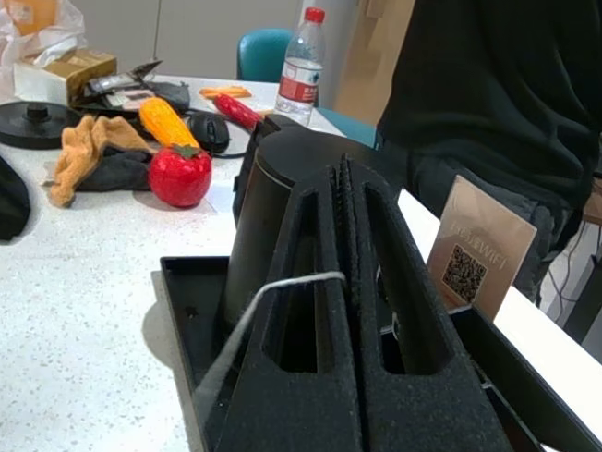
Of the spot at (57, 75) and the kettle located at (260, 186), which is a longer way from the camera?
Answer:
The spot at (57, 75).
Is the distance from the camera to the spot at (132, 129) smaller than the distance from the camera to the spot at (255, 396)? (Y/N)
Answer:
N.
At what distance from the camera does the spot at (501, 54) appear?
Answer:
31.2 inches.
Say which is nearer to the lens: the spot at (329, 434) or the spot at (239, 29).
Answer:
The spot at (329, 434).
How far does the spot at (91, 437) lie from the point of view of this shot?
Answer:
17.1 inches.
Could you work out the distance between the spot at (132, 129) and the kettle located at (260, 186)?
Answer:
16.7 inches.
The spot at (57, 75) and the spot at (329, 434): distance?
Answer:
36.1 inches.
